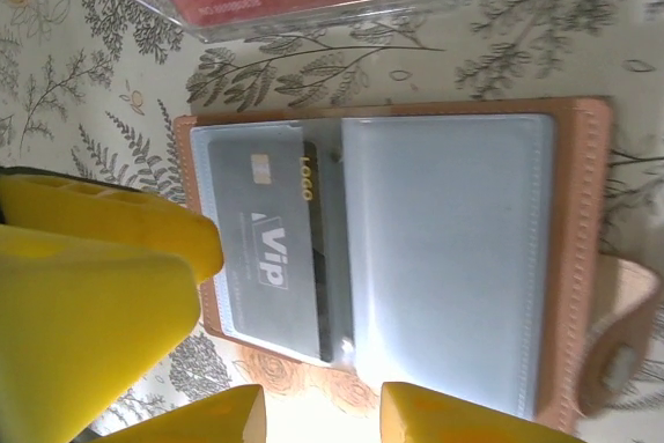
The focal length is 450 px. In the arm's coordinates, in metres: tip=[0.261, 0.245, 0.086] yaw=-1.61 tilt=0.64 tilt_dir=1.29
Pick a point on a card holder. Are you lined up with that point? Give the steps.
Card holder: pixel (454, 257)
Where the gripper would land if it went straight down: (437, 298)
Error right in the image ~ 0.004 m
Error up in the image ~ 0.015 m
Image right, in the arm's axes = (cos(yaw), sin(yaw)) = (cos(-1.61), sin(-1.61)) = (-0.039, -0.999)
Image up, in the arm's axes = (-sin(yaw), cos(yaw)) = (0.999, -0.039)
Move = error right * image right + error up * image up = 0.004 * (-0.039, -0.999) + 0.015 * (0.999, -0.039) = (0.015, -0.005) m
Target = tip + move = (0.261, 0.245) + (0.015, -0.005) = (0.276, 0.240) m
Length of the move = sqrt(0.015**2 + (-0.005)**2) = 0.016 m
Lined up (within 0.02 m)? 0.016 < 0.02, so yes
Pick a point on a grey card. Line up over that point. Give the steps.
Grey card: pixel (263, 251)
Where the gripper would land if it went straight down: (437, 298)
Error right in the image ~ -0.071 m
Error up in the image ~ 0.003 m
Image right, in the arm's axes = (cos(yaw), sin(yaw)) = (cos(-1.61), sin(-1.61)) = (-0.039, -0.999)
Image up, in the arm's axes = (-sin(yaw), cos(yaw)) = (0.999, -0.039)
Move = error right * image right + error up * image up = -0.071 * (-0.039, -0.999) + 0.003 * (0.999, -0.039) = (0.006, 0.071) m
Target = tip + move = (0.261, 0.245) + (0.006, 0.071) = (0.267, 0.316) m
Length of the move = sqrt(0.006**2 + 0.071**2) = 0.071 m
Already lined up (within 0.02 m)? 0.071 >= 0.02, so no
